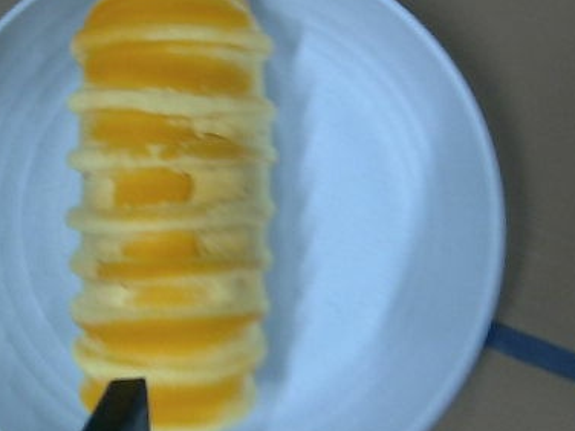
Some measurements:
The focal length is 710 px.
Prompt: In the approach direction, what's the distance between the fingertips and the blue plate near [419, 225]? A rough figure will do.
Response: 9 cm

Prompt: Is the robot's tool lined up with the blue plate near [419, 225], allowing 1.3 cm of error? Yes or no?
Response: No

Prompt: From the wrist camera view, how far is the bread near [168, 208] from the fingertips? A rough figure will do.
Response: 8 cm

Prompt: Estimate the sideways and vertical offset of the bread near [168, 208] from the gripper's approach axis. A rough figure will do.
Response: 5 cm left, 3 cm up

